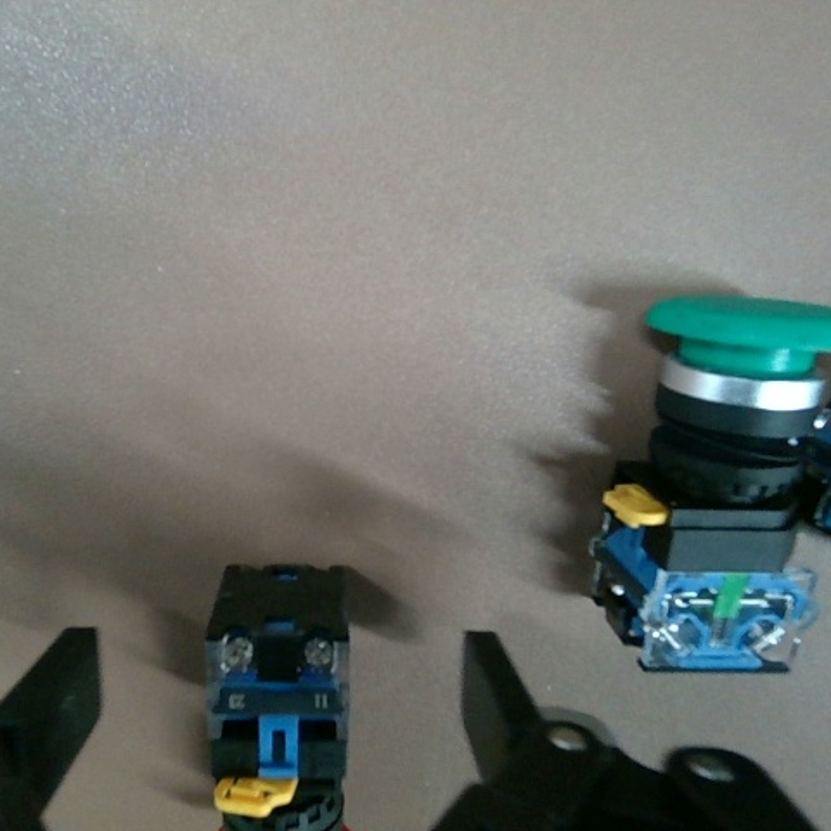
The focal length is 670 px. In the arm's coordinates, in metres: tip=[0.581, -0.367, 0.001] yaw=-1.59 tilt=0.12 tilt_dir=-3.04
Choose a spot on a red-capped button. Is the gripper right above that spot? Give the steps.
Red-capped button: pixel (277, 693)
Going straight down, the gripper lands at: (281, 676)
Gap right in the picture ≈ 0.001 m
Gap up in the picture ≈ 0.013 m, ignoring height (the point only appears below the landing spot because of the viewpoint)
Picture right, in the arm's axes = (cos(yaw), sin(yaw)) = (cos(-1.59), sin(-1.59)) = (-0.019, -1.000)
Picture up, in the arm's axes = (-sin(yaw), cos(yaw)) = (1.000, -0.019)
Move = gap right × picture right + gap up × picture up = 0.001 × (-0.019, -1.000) + 0.013 × (1.000, -0.019) = (0.013, -0.001) m
Goal = tip + move = (0.581, -0.367) + (0.013, -0.001) = (0.594, -0.368) m
Length of the move = √(0.013² + (-0.001)²) = 0.013 m
Lined up (within 0.02 m)? 0.013 < 0.02, so yes
